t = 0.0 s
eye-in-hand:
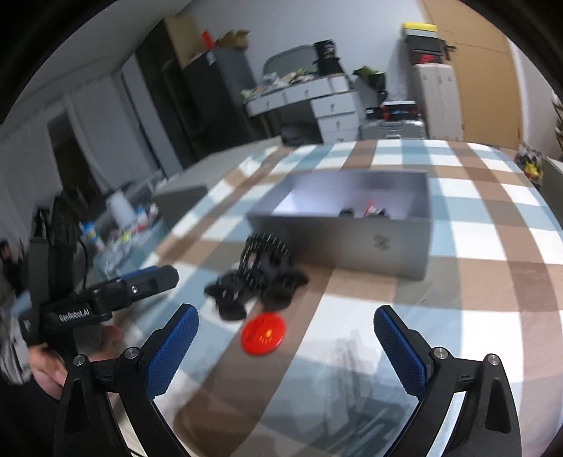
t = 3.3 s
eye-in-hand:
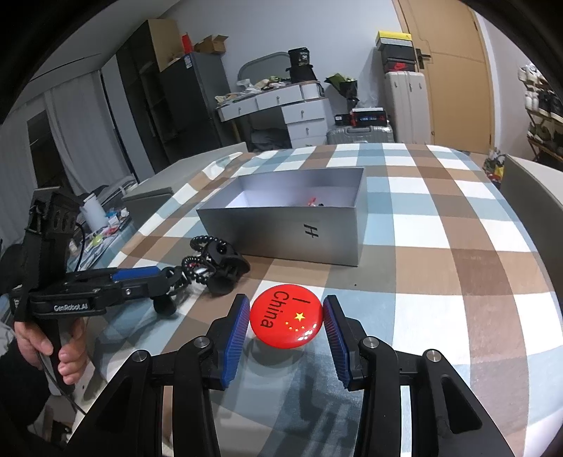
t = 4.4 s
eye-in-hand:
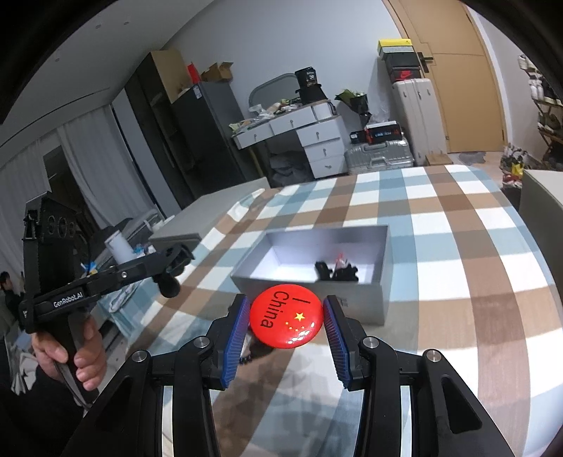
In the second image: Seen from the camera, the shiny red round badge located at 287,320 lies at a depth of eleven centimetres.
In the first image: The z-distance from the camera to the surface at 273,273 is eighteen centimetres.
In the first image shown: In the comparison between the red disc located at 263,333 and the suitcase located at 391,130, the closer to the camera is the red disc.
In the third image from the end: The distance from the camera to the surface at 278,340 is sixteen centimetres.
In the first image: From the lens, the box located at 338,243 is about nineteen centimetres away.
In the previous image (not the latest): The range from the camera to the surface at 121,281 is fourteen centimetres.
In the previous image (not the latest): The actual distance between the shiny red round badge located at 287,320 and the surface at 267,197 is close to twenty-two centimetres.
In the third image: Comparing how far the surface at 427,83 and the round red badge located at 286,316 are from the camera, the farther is the surface at 427,83.
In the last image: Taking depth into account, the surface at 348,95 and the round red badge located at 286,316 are one hundred eighty-nine centimetres apart.
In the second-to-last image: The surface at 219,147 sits one hundred eighty-nine centimetres from the camera.
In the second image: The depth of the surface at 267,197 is thirty-one centimetres.
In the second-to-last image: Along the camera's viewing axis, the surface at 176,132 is one hundred ninety-four centimetres out.
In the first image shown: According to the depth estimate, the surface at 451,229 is twenty centimetres from the camera.
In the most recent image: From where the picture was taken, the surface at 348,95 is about one hundred forty-two centimetres away.
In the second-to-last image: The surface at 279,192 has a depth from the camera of twenty-nine centimetres.
